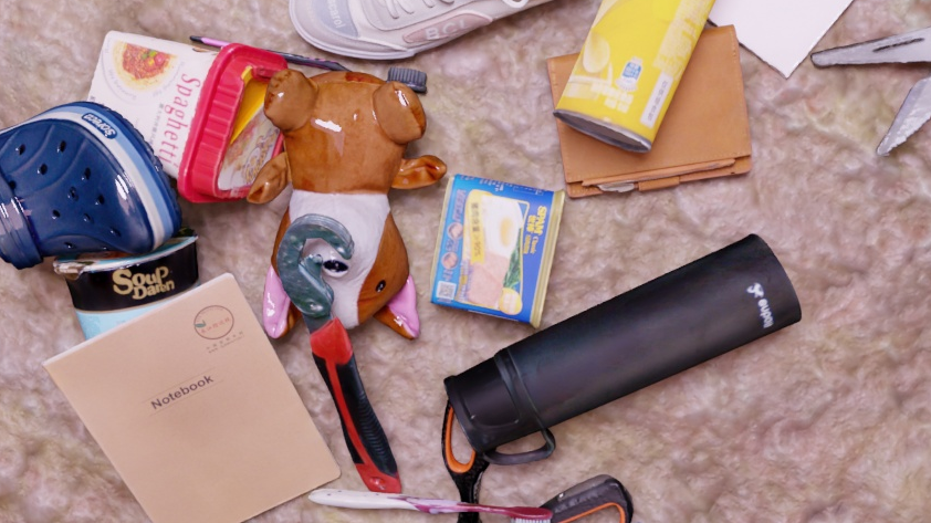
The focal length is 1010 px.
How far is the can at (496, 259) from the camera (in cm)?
74.2
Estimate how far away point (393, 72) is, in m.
0.766
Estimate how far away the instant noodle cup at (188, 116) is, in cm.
74.7
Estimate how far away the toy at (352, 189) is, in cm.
73.1
